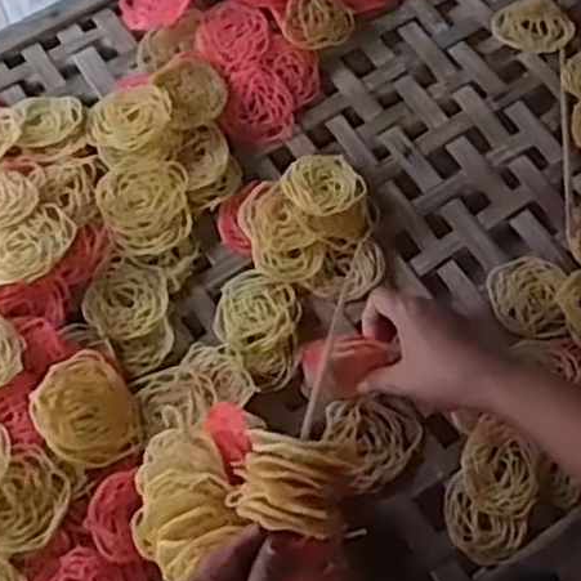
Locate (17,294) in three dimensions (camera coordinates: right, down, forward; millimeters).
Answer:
(-205, 1, 670)

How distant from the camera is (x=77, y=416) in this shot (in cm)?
63.0

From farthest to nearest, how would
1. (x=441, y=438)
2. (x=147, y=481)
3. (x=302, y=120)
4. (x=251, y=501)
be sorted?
1. (x=302, y=120)
2. (x=441, y=438)
3. (x=147, y=481)
4. (x=251, y=501)

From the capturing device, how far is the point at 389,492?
628mm

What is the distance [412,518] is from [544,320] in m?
0.183

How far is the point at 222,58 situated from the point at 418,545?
0.432 metres

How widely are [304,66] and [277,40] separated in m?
0.033

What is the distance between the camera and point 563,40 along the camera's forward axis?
2.327 ft

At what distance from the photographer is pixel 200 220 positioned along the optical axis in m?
0.699

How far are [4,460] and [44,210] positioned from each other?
0.191m

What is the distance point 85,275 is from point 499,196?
344mm

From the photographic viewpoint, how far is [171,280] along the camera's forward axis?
687 mm

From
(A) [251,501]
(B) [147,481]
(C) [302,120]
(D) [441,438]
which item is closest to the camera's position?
(A) [251,501]

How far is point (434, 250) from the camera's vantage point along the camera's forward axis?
68.0cm

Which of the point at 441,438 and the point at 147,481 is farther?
the point at 441,438

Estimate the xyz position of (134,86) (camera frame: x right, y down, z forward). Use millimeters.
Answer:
(-132, -175, 723)

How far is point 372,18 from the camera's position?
29.50 inches

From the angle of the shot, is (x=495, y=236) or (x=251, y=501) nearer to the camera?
(x=251, y=501)

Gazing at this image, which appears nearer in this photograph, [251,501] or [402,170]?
[251,501]

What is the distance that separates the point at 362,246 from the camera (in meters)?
0.677

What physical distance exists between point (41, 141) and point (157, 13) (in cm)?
15.4

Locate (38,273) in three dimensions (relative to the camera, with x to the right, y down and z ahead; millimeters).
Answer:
(-189, -14, 662)

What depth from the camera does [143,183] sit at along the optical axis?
691 millimetres
